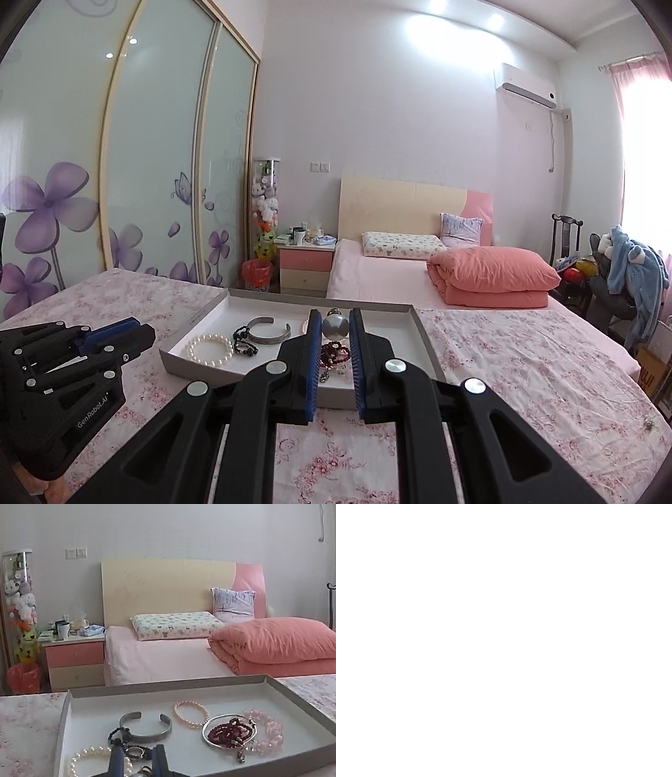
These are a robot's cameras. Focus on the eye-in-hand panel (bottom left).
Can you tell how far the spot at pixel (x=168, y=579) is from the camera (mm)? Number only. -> 2273
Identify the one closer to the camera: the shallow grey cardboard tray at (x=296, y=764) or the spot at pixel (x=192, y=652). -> shallow grey cardboard tray at (x=296, y=764)
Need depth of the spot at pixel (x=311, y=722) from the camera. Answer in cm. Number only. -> 33.1
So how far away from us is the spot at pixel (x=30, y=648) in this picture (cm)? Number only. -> 193.2
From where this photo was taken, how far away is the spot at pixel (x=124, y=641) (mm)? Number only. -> 1877
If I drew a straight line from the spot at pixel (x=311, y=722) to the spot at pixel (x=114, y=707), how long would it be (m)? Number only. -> 0.280
